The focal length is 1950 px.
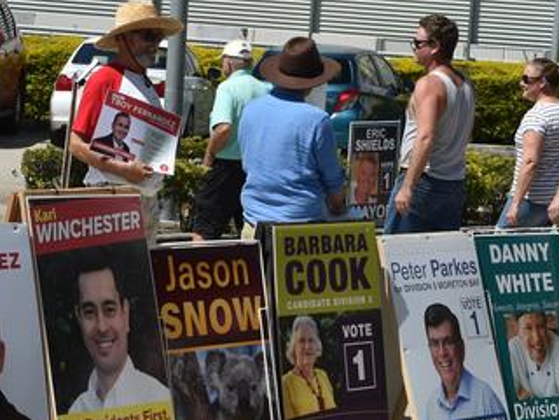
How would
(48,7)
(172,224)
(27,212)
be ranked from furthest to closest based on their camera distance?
(48,7), (172,224), (27,212)

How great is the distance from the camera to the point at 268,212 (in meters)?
9.30

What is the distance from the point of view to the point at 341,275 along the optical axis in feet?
28.6

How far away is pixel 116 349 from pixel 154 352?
201 millimetres

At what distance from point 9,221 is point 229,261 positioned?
3.49 feet

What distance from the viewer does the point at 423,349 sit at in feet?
29.3

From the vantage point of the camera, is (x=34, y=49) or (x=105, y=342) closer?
(x=105, y=342)

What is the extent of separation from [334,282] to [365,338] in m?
0.33

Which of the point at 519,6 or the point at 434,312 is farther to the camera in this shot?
the point at 519,6

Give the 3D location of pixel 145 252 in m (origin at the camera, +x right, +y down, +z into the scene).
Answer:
(-0.54, 0.17, 7.90)

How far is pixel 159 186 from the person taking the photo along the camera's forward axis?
30.8ft

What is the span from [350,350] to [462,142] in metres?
1.96

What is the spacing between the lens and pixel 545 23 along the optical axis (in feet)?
110

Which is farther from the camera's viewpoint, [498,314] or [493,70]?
[493,70]

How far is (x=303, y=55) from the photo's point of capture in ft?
30.6

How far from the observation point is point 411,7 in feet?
110

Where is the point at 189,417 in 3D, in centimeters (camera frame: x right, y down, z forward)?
(-38, 87, 814)

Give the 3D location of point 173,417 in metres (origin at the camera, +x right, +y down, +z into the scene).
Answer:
(-0.43, 0.85, 7.97)

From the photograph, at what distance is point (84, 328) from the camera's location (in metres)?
7.69

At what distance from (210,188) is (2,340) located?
5318 mm

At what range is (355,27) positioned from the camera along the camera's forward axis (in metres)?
33.5

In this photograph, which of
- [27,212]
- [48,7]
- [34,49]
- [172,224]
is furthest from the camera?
[48,7]

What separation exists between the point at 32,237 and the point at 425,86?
3149mm
